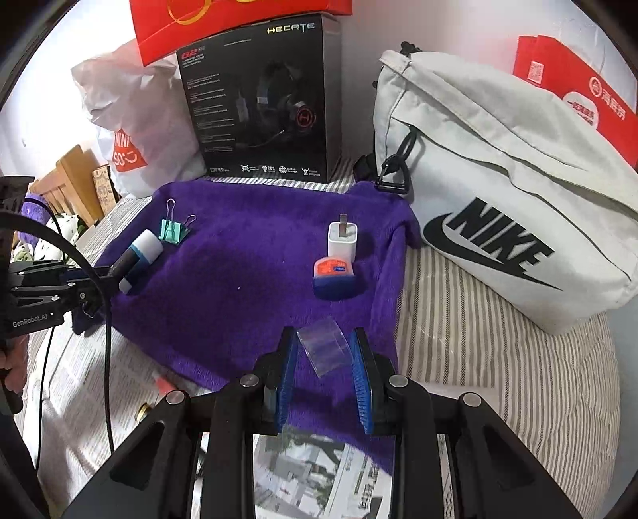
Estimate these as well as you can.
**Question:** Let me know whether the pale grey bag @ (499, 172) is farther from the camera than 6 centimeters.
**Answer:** Yes

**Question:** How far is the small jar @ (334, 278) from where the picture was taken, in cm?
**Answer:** 19.6 centimeters from the camera.

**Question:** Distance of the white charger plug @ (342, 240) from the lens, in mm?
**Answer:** Approximately 214 millimeters.

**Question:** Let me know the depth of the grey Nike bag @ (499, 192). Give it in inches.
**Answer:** Its depth is about 5.8 inches.

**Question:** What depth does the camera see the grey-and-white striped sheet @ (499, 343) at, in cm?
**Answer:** I'd say 17.5 centimeters.

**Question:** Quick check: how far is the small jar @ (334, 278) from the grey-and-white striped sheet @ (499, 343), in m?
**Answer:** Just about 0.164 meters.

